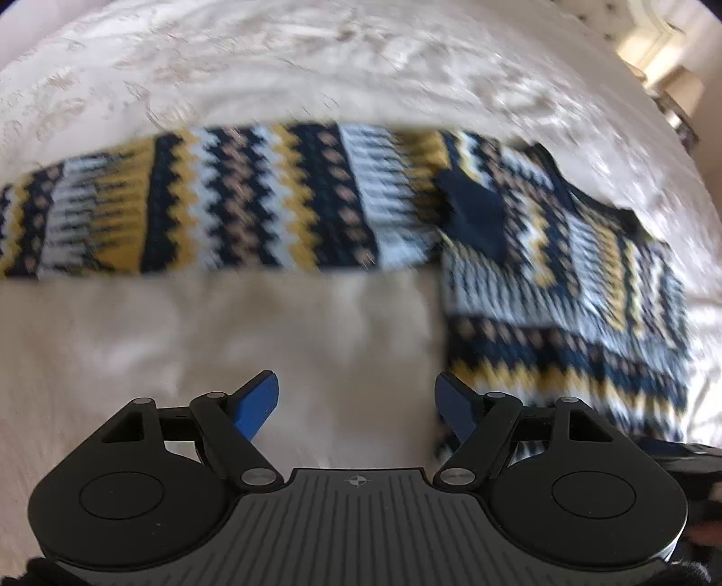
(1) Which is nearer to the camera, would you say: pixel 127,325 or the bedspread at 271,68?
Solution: Pretty sure it's pixel 127,325.
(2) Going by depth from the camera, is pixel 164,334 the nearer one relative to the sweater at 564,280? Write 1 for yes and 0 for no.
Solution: 1
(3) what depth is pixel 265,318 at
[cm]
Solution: Depth: 19.2 centimetres.
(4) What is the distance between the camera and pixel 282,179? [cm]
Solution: Estimated at 21.9 centimetres.
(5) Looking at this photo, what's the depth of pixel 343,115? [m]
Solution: Close to 0.266 metres.
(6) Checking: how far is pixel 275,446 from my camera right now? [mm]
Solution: The camera is 169 millimetres from pixel 275,446.
